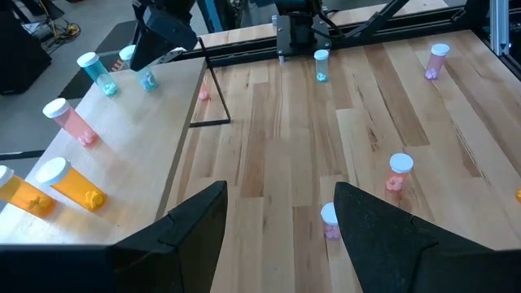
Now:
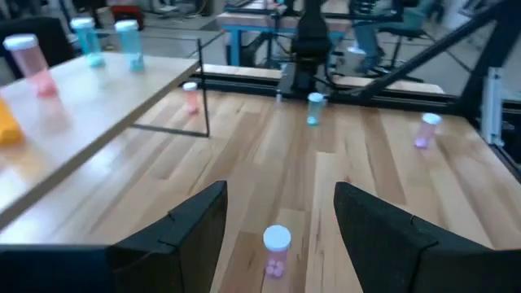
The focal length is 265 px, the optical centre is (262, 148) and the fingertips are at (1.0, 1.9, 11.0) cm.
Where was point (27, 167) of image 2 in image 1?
[129, 225]
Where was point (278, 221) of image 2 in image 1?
[322, 190]
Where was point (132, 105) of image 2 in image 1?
[174, 134]
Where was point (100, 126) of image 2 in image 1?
[161, 166]
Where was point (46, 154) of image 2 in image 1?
[137, 206]
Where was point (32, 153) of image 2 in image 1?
[124, 209]
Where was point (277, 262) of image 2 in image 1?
[333, 227]
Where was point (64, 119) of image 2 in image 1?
[125, 165]
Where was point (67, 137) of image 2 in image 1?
[138, 182]
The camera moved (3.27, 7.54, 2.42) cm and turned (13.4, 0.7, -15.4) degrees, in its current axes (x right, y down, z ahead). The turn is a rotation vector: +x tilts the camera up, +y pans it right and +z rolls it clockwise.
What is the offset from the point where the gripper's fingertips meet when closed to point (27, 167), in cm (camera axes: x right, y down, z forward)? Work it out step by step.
Same point in image 1: (129, 225)
Lens distortion: small
Corrected for the turn = (129, 225) rotated by (-13.4, -0.7, 15.4) degrees = (87, 254)
Shift in y = 254 - 167 = 87 px
Pixels from centre = 254 - 148 = 106 px
Depth = (focal length * move down - pixels from centre * move ahead) / shift = (265 * 7.54 - 106 * 2.42) / 87 = (1998.1 - 256.52) / 87 = 1741.58 / 87 = 20.0 cm
Right of the camera: about -18.0 cm
Down from the camera: about 1.4 cm
Offset = (right, down, depth) - fingertips = (-18.0, 1.4, 20.0) - (1.0, 1.9, 11.0) = (-19.0, -0.5, 9.0) cm
Would the fingertips close on that exact spot? no
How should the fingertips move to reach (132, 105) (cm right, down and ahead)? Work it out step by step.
Same point in image 1: (174, 134)
Lens distortion: small
Corrected for the turn = (174, 134) rotated by (-13.4, -0.7, 15.4) degrees = (169, 172)
Shift in y = 172 - 105 = 67 px
Pixels from centre = 172 - 148 = 24 px
Depth = (focal length * move down - pixels from centre * move ahead) / shift = (265 * 7.54 - 24 * 2.42) / 67 = (1998.1 - 58.08) / 67 = 1940.02 / 67 = 29.0 cm
Right of the camera = (x - centre x) * depth / focal length = (132 - 262) * 29.0 / 265 = -14.2 cm
Down from the camera = (y - centre y) * depth / focal length = (105 - 148) * 29.0 / 265 = -4.7 cm
Offset = (right, down, depth) - fingertips = (-14.2, -4.7, 29.0) - (1.0, 1.9, 11.0) = (-15.2, -6.6, 18.0) cm
Would the fingertips close on that exact spot? no
